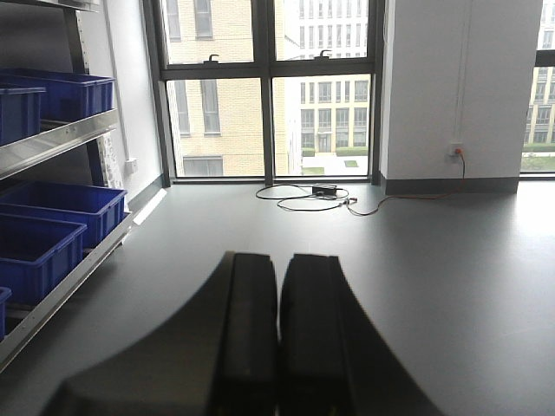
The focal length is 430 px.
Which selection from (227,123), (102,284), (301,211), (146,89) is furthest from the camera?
(227,123)

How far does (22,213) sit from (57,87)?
20.80 inches

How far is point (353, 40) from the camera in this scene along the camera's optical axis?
2963mm

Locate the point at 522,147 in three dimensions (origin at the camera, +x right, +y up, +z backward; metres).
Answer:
(1.644, 0.256, -2.776)

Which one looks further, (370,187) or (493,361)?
(370,187)

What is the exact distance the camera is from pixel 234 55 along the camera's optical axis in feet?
10.128

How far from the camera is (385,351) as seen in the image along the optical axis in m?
0.092

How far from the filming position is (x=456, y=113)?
9.029ft

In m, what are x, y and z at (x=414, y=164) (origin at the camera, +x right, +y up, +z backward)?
(0.983, 0.156, -2.863)

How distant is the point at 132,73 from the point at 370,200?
1.748 metres

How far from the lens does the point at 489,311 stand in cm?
162.3

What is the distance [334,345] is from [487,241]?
7.808 feet

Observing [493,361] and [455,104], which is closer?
[493,361]

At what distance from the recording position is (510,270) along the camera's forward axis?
189.1 cm

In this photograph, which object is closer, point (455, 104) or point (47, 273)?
point (47, 273)

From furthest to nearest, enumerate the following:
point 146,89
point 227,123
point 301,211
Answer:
point 227,123 → point 146,89 → point 301,211

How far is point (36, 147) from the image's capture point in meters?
1.469

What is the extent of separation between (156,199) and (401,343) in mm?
2022

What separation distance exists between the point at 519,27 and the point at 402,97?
30.18 inches

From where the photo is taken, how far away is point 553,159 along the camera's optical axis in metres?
3.074

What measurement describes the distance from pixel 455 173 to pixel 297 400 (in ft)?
10.000

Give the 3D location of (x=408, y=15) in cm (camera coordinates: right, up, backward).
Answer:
(86.4, 104.6, -262.0)

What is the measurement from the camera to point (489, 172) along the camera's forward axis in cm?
283.3
